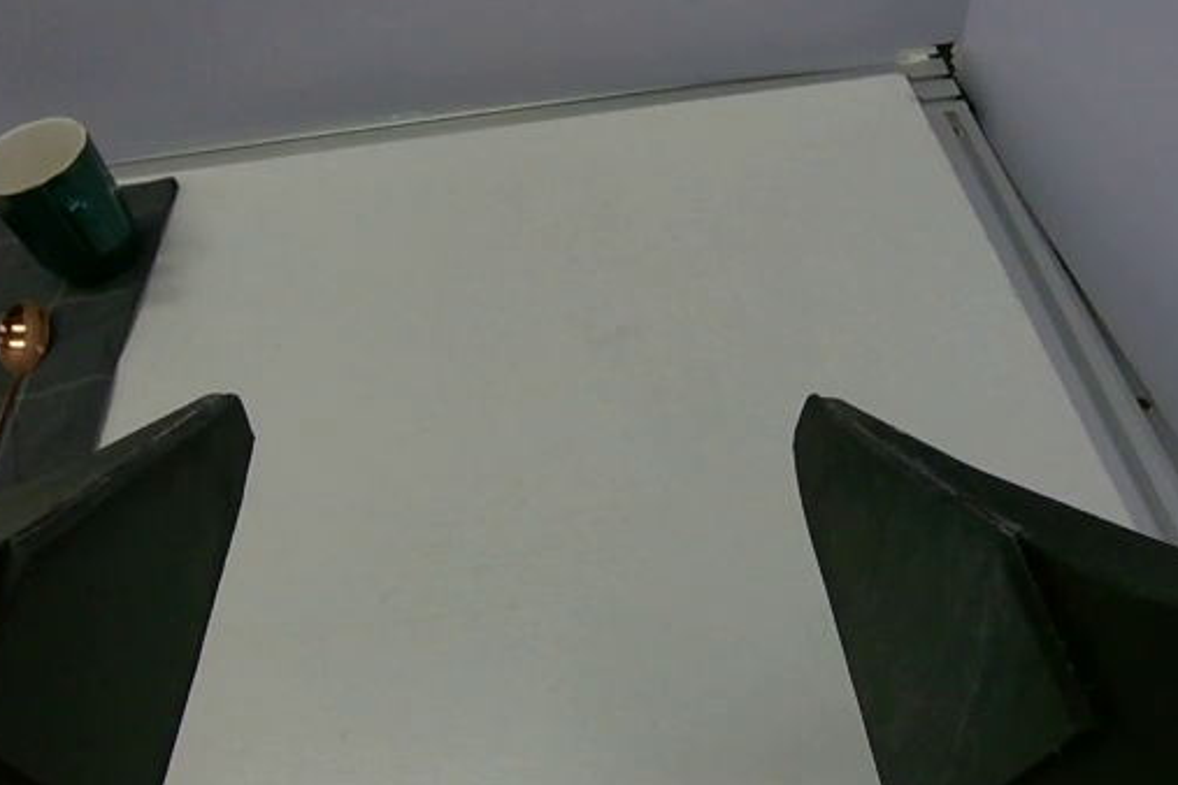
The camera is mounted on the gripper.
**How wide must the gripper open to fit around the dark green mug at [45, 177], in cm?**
I'd estimate 7.6cm.

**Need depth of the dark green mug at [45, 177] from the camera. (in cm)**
It's roughly 63.0cm from the lens.

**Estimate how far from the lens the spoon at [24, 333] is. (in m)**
0.662m.

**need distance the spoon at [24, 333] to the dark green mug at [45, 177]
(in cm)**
It's about 11.9cm.

